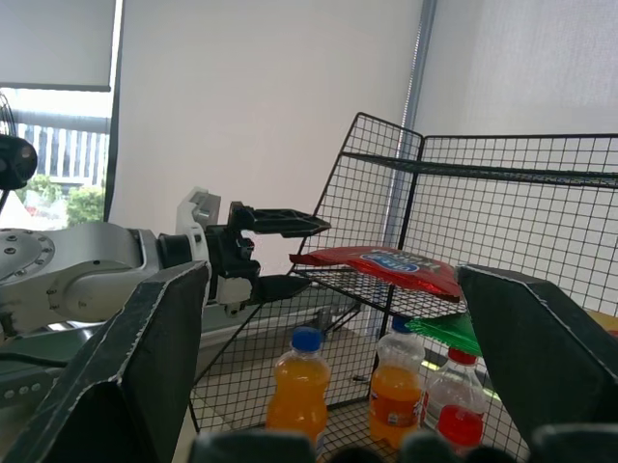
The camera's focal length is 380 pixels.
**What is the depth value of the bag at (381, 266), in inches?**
About 13.1 inches from the camera.

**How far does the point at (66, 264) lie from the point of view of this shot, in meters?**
I'd estimate 0.226 meters.

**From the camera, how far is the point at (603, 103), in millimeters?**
664 millimeters.

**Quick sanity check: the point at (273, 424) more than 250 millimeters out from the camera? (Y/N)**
Y

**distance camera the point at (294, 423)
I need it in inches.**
It's about 14.2 inches away.

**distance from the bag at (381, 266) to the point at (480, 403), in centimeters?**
roughly 18.5 centimeters

